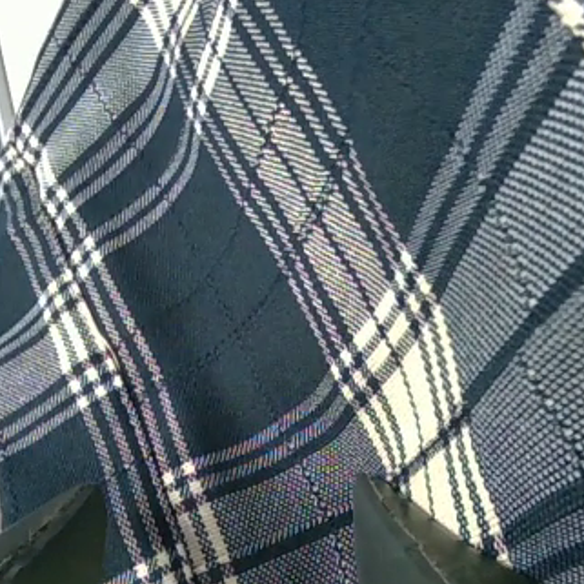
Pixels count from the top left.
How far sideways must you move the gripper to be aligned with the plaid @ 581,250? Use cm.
right 5.0

